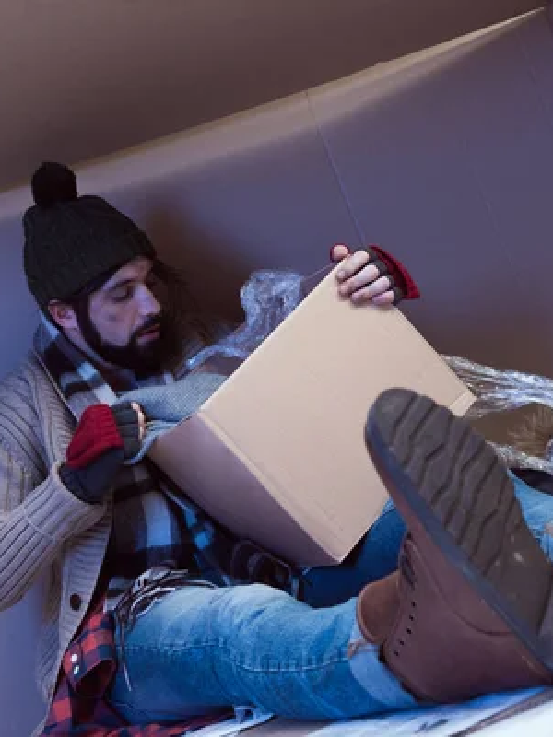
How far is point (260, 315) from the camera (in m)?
1.536
